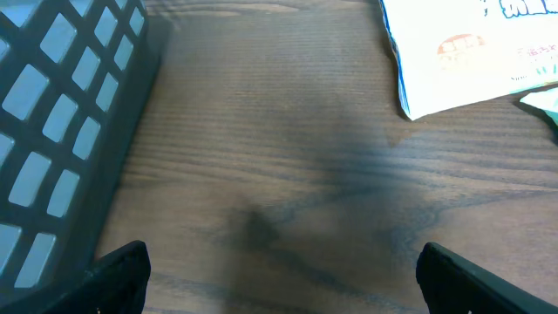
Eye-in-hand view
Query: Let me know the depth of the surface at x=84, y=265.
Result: The depth is 0.182 m.
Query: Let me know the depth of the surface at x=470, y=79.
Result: The depth is 0.191 m.
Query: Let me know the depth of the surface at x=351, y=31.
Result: The depth is 0.250 m.
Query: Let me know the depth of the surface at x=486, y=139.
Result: The depth is 0.190 m.
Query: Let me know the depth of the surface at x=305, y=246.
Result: The depth is 0.178 m.
